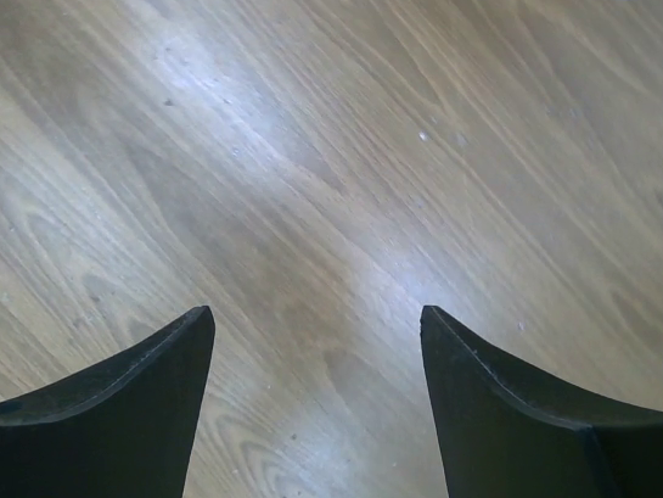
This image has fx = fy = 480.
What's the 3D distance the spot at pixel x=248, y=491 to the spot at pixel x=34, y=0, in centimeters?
approx. 29.4 cm
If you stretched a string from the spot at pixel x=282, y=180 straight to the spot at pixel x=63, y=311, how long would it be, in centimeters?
approx. 14.0 cm
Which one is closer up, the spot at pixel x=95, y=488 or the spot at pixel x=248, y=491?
the spot at pixel x=95, y=488
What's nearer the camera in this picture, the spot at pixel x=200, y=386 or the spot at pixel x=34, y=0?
the spot at pixel x=200, y=386
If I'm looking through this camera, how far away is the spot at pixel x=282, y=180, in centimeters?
approx. 26.4 cm
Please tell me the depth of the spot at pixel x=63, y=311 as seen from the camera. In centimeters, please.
approx. 26.0 cm
